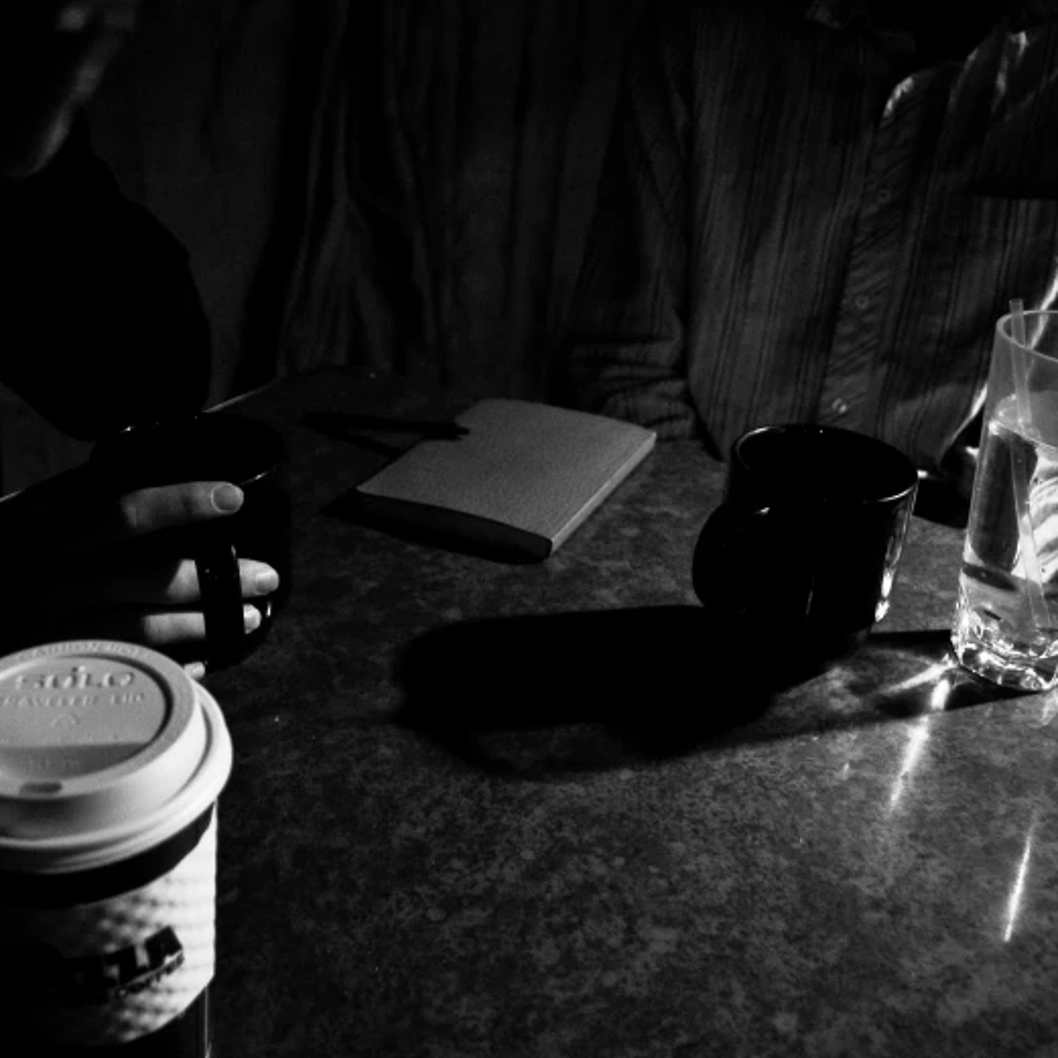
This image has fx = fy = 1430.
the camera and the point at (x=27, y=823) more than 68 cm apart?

No.

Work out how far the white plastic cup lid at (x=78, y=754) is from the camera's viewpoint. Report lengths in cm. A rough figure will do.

It's about 41 cm away.

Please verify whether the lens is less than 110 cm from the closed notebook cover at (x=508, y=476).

Yes.

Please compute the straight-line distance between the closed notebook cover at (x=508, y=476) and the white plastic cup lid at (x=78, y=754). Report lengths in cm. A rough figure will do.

Somewhere around 47 cm.

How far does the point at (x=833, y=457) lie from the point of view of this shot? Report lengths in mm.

About 728 mm from the camera.

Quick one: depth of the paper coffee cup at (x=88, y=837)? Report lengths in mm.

Somewhere near 392 mm.

